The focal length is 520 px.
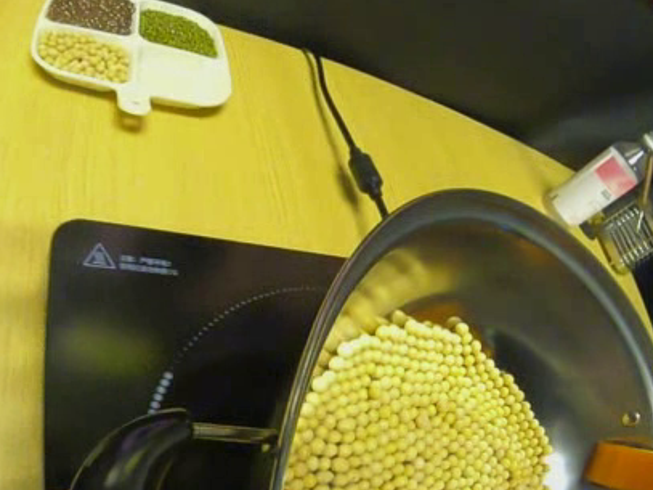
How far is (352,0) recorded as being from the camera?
1.464ft

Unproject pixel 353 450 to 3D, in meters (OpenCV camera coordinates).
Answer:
(0.015, 0.091, 0.190)

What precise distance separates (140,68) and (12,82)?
93 mm

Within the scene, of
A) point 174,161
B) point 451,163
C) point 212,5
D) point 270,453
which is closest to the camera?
point 270,453

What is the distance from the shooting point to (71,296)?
0.641 ft

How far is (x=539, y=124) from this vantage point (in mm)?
670

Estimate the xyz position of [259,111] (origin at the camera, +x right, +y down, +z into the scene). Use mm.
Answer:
(-50, -121, 397)

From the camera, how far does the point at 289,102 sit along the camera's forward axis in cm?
42.9

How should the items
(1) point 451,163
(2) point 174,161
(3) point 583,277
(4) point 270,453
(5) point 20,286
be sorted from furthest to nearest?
(1) point 451,163, (2) point 174,161, (3) point 583,277, (5) point 20,286, (4) point 270,453

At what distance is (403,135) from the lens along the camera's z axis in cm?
51.6

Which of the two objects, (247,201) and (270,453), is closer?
(270,453)

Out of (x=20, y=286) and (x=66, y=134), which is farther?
(x=66, y=134)

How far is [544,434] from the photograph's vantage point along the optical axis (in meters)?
0.265

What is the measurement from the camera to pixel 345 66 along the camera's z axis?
0.527 metres

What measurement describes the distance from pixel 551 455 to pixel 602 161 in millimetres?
473

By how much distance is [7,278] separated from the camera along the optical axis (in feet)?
0.668

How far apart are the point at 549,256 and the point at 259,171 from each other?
0.205 m

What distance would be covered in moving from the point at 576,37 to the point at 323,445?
603 millimetres

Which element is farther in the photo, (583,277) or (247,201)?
(247,201)

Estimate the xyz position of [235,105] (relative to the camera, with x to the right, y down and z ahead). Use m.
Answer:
(-0.067, -0.125, 0.383)

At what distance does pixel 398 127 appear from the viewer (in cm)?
52.0

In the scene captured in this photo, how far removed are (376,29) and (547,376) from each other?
0.398 metres

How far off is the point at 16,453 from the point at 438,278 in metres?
0.203
